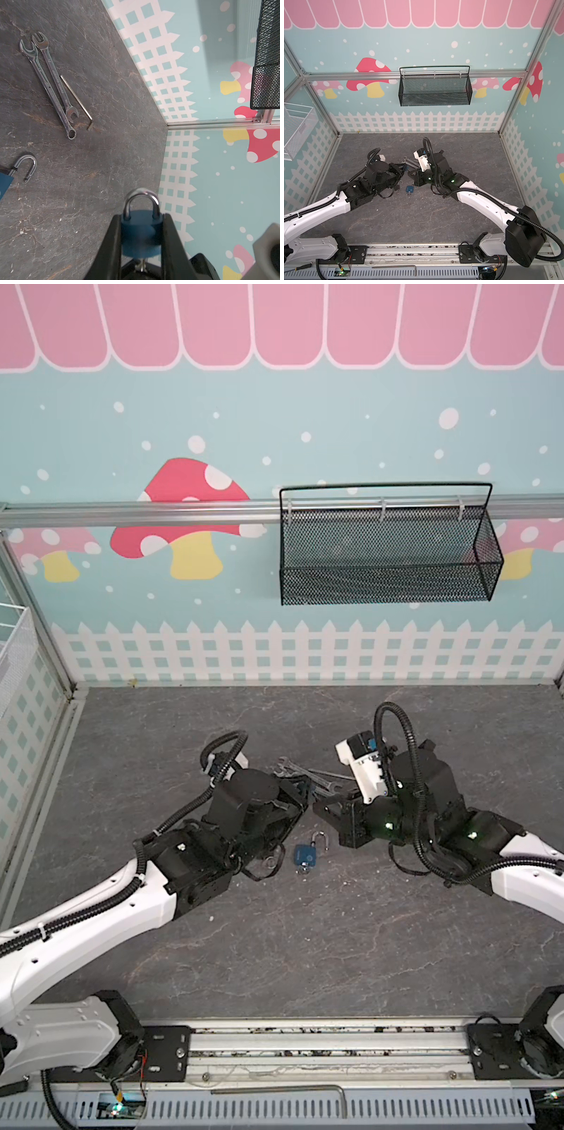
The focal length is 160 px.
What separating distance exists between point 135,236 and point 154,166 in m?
0.623

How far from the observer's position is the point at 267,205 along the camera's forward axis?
0.572 m

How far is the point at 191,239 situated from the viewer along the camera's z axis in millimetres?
628

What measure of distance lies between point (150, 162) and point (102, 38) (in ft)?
1.439

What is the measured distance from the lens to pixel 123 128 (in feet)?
1.565

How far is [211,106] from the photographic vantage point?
0.701 m

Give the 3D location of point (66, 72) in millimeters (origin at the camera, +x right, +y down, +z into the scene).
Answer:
(-146, -126, 304)

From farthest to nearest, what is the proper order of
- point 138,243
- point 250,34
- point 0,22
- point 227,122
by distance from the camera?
point 227,122 > point 250,34 > point 0,22 > point 138,243

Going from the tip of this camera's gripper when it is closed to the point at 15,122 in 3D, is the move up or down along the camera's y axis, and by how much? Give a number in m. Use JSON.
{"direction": "up", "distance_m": 0.073}

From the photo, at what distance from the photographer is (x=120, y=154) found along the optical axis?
1.526ft

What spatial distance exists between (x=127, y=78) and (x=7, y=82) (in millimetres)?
333

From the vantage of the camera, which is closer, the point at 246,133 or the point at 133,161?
the point at 133,161

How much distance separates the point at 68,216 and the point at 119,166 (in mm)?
182

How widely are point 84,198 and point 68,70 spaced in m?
0.256

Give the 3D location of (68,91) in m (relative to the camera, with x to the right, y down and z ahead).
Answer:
(-0.142, -0.091, 0.310)

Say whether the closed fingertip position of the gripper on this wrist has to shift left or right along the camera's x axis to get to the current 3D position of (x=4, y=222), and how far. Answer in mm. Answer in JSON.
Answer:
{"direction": "left", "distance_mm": 190}

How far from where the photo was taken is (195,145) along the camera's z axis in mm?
790

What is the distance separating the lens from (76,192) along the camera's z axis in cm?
32.9

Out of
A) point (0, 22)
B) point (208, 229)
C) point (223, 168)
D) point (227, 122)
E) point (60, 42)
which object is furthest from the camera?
point (227, 122)

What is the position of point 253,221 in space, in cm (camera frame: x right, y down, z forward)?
(40.7, 27.0, 57.0)

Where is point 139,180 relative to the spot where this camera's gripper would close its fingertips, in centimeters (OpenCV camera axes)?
(0.1, 8.7, 47.3)

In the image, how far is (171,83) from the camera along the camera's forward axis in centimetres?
63.4

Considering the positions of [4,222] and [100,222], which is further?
[100,222]

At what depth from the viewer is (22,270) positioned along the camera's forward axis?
0.243 meters

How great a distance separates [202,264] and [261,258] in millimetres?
53

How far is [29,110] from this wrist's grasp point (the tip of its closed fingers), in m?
0.250

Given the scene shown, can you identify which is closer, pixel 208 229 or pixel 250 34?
pixel 250 34
